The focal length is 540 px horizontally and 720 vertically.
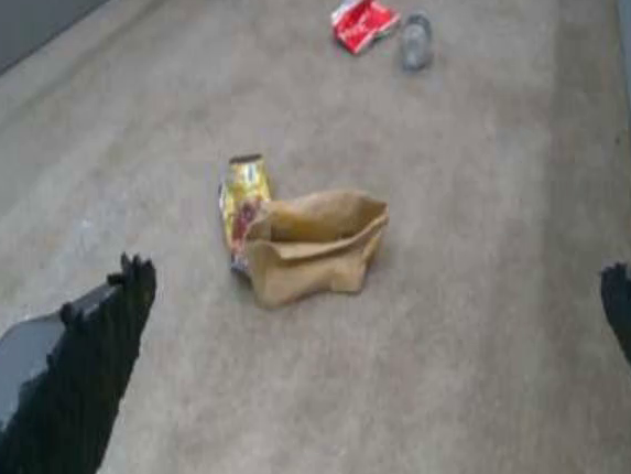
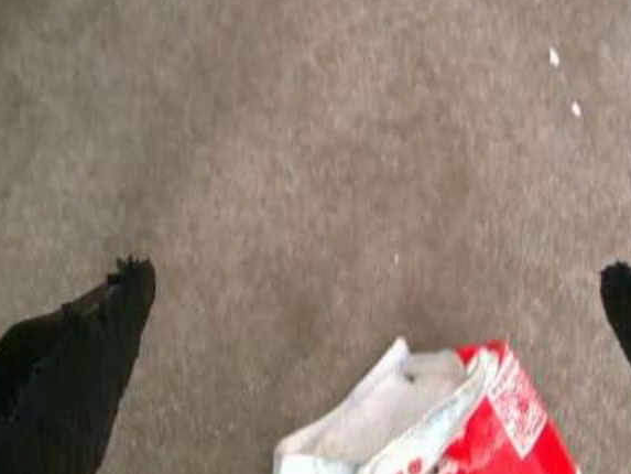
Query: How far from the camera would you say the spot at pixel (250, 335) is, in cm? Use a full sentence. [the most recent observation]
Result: The spot at pixel (250, 335) appears at a camera distance of 27.5 cm.
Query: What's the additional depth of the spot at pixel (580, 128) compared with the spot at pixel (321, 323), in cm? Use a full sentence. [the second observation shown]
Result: Taking the spot at pixel (321, 323) as the reference, the spot at pixel (580, 128) is farther away by 7.3 cm.
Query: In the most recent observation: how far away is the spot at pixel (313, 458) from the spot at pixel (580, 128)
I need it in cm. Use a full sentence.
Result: distance from the spot at pixel (580, 128) to the spot at pixel (313, 458) is roughly 25.6 cm
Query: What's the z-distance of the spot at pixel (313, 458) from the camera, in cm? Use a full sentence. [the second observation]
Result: Seen from the camera, the spot at pixel (313, 458) lies at a depth of 22.0 cm.
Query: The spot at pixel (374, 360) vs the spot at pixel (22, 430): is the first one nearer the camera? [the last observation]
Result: No
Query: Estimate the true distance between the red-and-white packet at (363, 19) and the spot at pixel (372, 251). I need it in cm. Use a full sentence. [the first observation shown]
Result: The distance of the red-and-white packet at (363, 19) from the spot at pixel (372, 251) is about 61.7 cm.
